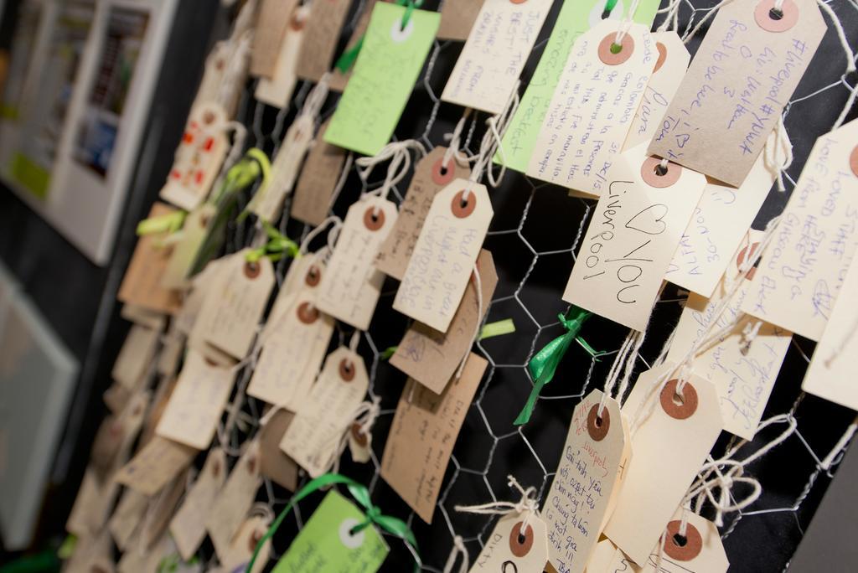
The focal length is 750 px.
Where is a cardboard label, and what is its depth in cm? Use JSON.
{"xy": [662, 461], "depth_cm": 39.6}
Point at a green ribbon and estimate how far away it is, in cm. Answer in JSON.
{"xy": [552, 358], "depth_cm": 43.4}
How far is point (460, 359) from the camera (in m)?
0.486
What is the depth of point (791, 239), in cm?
37.2
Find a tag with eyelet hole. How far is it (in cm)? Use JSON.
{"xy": [733, 350], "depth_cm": 38.9}
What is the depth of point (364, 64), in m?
0.568
